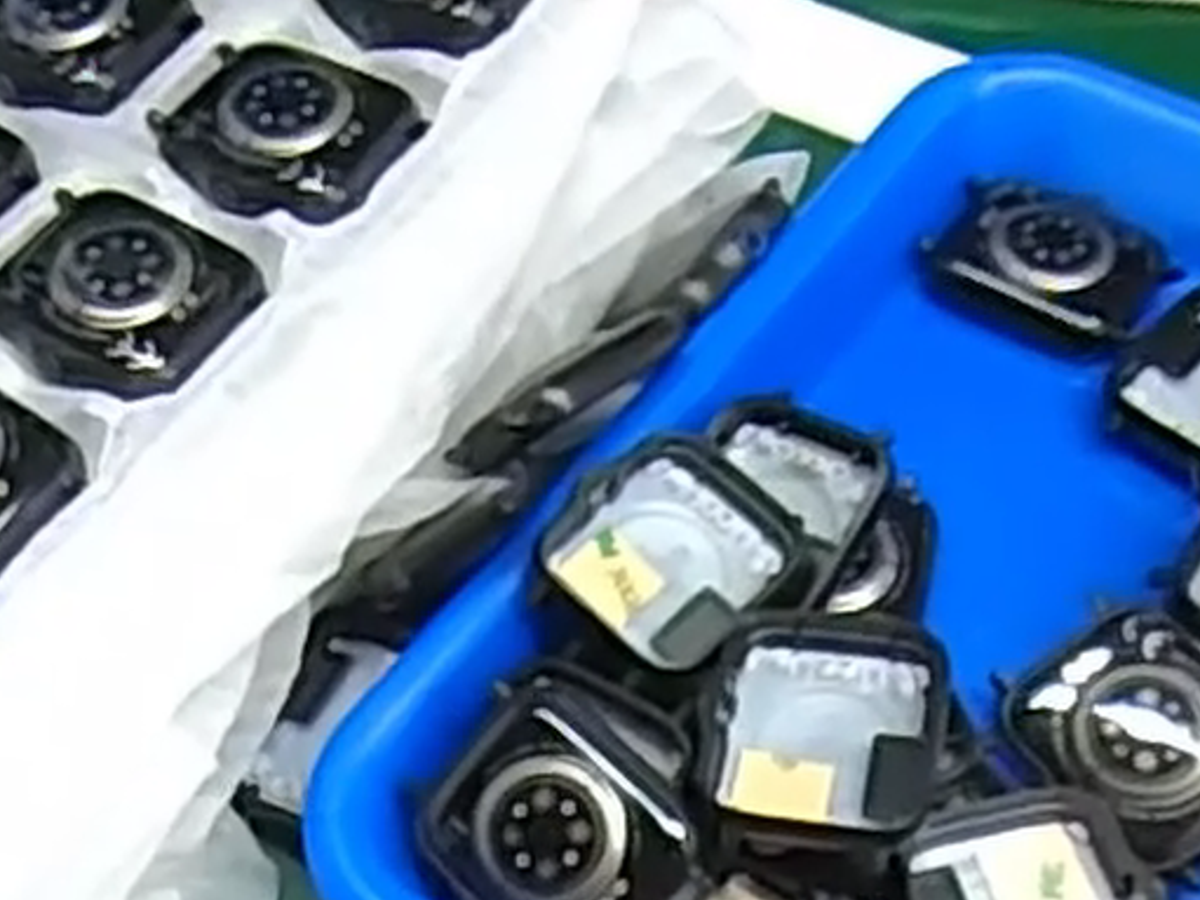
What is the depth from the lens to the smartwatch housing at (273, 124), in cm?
35.0
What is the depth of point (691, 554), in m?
0.333
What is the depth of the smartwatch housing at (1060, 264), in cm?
39.6
